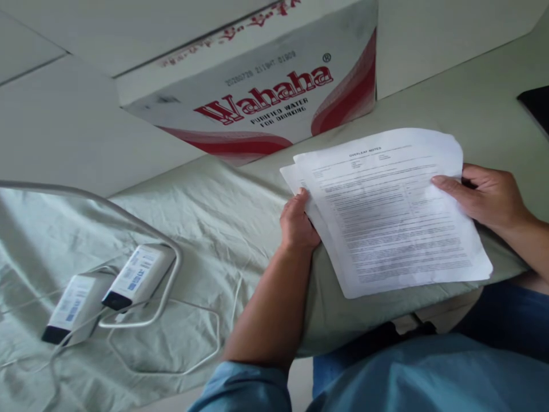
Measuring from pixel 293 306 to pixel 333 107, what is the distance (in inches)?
17.22

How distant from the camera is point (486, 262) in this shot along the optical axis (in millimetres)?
163

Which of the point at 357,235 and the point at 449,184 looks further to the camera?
the point at 357,235

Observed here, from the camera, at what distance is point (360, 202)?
24.7cm

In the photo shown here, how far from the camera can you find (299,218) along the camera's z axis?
26.1cm

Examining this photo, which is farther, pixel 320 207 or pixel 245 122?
pixel 245 122

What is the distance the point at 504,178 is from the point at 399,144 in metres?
0.13

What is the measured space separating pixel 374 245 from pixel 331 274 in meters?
0.10

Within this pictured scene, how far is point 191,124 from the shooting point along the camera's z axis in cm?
31.7

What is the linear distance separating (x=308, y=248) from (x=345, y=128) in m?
0.32

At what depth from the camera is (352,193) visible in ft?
0.81

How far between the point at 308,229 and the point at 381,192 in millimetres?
132

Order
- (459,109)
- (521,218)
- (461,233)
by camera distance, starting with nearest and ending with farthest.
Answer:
(521,218), (461,233), (459,109)

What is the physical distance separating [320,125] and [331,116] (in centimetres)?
3.1

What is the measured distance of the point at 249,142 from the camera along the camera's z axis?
369mm

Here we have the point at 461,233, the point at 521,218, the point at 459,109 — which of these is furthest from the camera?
the point at 459,109

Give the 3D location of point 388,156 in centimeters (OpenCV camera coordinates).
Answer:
(14.3, -8.7, 20.2)

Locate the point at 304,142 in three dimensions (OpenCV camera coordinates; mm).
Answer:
(62, -177, 385)

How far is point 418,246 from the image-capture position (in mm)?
214

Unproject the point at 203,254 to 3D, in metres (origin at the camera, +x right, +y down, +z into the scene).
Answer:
(-0.124, 0.121, 0.412)

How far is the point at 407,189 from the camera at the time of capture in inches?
8.43

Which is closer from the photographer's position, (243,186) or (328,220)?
(328,220)

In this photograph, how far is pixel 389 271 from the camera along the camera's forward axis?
9.26 inches
